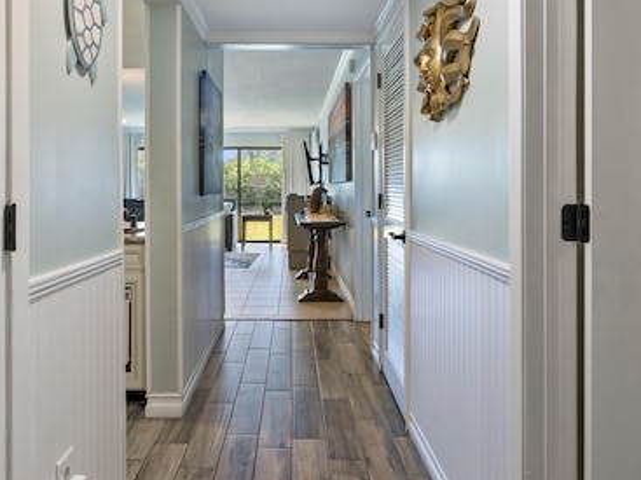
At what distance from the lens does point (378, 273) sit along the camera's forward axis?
11.7 ft

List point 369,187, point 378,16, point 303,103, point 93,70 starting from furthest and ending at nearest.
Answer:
1. point 303,103
2. point 369,187
3. point 378,16
4. point 93,70

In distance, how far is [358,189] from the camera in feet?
15.2

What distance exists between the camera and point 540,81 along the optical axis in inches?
48.5

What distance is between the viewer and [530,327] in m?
1.29

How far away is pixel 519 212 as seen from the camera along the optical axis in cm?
128

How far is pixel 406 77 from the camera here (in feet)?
8.06

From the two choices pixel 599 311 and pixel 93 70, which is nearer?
pixel 599 311

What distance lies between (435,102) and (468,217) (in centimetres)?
49

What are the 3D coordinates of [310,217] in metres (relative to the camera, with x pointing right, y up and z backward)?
(-0.12, 0.26, -5.67)

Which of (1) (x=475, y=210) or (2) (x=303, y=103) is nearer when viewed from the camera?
(1) (x=475, y=210)

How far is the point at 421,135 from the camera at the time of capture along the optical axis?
2.27 meters

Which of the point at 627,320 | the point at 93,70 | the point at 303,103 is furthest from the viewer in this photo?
the point at 303,103

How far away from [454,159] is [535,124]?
0.59 m

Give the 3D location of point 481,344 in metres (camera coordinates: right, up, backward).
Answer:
(0.48, -0.31, -1.62)

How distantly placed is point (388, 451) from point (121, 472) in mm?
1154

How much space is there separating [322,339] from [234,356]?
74 cm

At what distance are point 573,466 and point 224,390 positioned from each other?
209cm

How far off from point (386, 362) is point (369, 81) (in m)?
2.03

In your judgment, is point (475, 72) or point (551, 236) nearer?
point (551, 236)

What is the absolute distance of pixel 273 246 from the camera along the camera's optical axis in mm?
10464

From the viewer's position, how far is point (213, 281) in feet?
12.2

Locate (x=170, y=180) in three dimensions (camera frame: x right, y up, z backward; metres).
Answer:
(-0.78, 0.31, -2.64)
